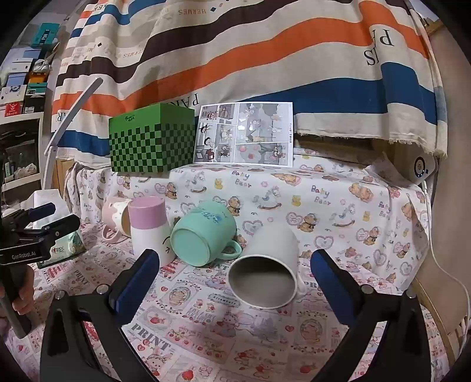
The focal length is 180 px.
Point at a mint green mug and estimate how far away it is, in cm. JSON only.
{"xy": [202, 236], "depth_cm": 25.0}
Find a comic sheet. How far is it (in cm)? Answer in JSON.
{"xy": [241, 133], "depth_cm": 38.9}
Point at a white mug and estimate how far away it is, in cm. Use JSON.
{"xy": [264, 279], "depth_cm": 24.5}
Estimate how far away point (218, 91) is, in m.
0.396
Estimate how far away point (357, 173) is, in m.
0.305
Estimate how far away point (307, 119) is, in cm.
32.8
